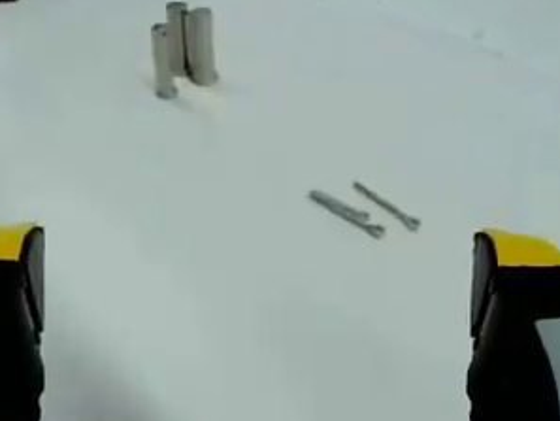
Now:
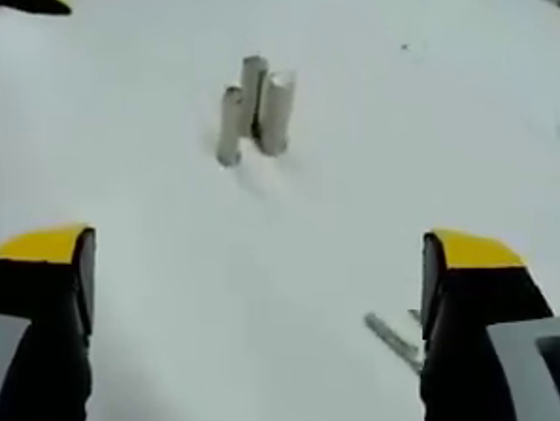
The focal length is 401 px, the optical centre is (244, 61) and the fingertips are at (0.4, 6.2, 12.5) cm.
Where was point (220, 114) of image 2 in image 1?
[152, 55]
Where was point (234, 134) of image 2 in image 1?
[168, 72]
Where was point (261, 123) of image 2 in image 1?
[191, 63]
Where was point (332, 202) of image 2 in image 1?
[264, 112]
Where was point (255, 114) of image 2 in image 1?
[185, 56]
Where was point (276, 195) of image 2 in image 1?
[211, 114]
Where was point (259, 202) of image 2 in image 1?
[197, 121]
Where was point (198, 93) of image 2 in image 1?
[134, 52]
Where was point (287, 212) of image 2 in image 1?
[223, 124]
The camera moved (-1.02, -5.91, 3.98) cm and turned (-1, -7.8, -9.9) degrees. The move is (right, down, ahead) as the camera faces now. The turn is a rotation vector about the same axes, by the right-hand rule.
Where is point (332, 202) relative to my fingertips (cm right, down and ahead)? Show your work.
Same point in image 1: (264, 112)
Lens distortion: too large to triangulate
Depth: about 26.4 cm
Right of the camera: about 6.2 cm
Down from the camera: about 9.9 cm
From the fingertips = (right, down, depth) - fingertips = (6.2, 9.9, 26.4) - (0.4, 6.2, 12.5) = (5.8, 3.7, 13.9) cm
If I closed now, would that point be between the fingertips? no
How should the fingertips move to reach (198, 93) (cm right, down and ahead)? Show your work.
Same point in image 1: (134, 52)
Lens distortion: small
With the camera's turn undone = (134, 52) rotated by (1, 7.8, 9.9) degrees = (194, 32)
Disparity in y = 32 - 93 = -61 px
Pixels from centre = 32 - 61 = -29 px
Depth = (focal length * move down - pixels from centre * move ahead) / disparity = (401 * (-5.91) - (-29) * 3.98) / (-61) = (-2369.91 - (-115.42)) / (-61) = -2254.49 / (-61) = 37.0 cm
Right of the camera = (x - centre x) * depth / focal length = (198 - 244) * 37.0 / 401 = -4.2 cm
Down from the camera = (y - centre y) * depth / focal length = (93 - 61) * 37.0 / 401 = 3.0 cm
From the fingertips = (right, down, depth) - fingertips = (-4.2, 3.0, 37.0) - (0.4, 6.2, 12.5) = (-4.6, -3.2, 24.5) cm
If I closed now, would that point be between the fingertips? no
